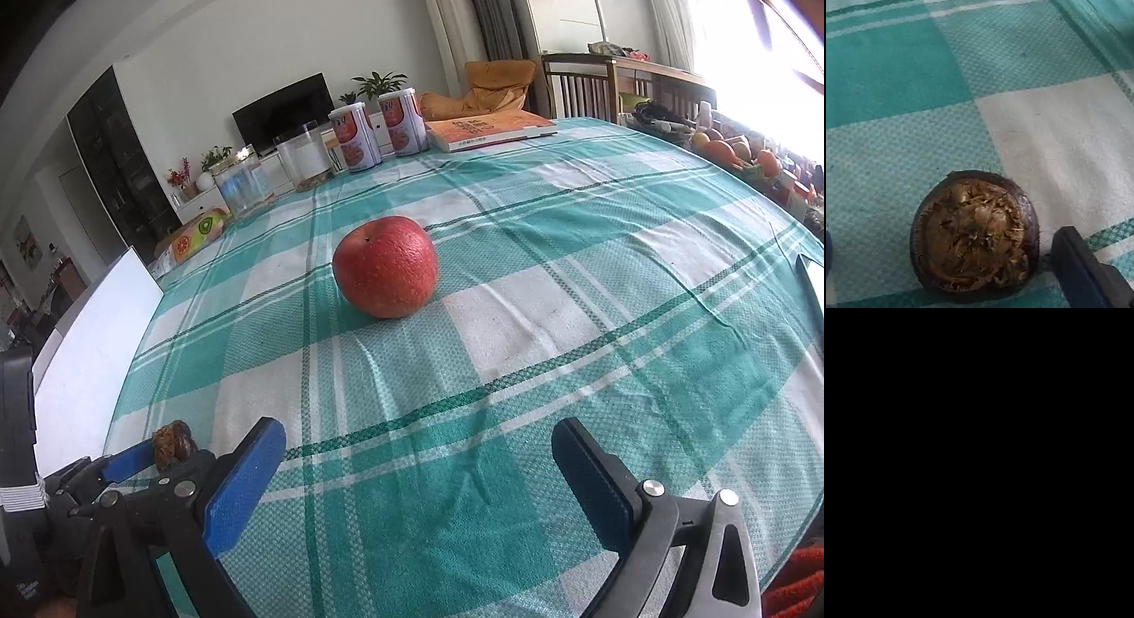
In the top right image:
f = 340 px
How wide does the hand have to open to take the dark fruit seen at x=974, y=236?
4.0 cm
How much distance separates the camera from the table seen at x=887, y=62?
17.2 cm
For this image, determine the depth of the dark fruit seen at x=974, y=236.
9.5 cm
